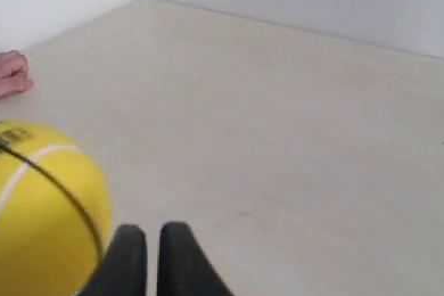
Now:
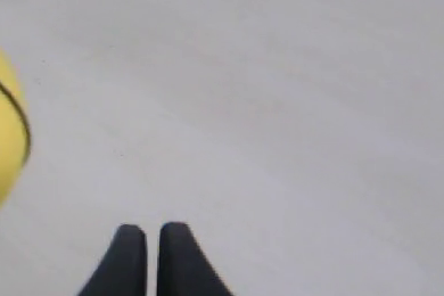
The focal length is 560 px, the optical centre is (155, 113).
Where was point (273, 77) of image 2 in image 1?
[412, 254]
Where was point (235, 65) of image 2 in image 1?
[369, 238]
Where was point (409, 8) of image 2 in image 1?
out of view
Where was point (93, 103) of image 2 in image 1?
[225, 270]
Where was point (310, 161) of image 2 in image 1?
out of view
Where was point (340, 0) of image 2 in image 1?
out of view
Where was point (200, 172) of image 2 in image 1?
out of view
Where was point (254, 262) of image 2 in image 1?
out of view
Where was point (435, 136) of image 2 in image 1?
out of view
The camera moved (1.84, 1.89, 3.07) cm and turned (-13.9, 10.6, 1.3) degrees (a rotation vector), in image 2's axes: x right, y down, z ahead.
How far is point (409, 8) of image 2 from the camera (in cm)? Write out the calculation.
Match in image 1: out of view, so can't triangulate
Estimated depth ≈ 43.7 cm
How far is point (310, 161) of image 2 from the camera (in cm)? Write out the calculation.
Match in image 1: out of view, so can't triangulate
Estimated depth ≈ 33.9 cm
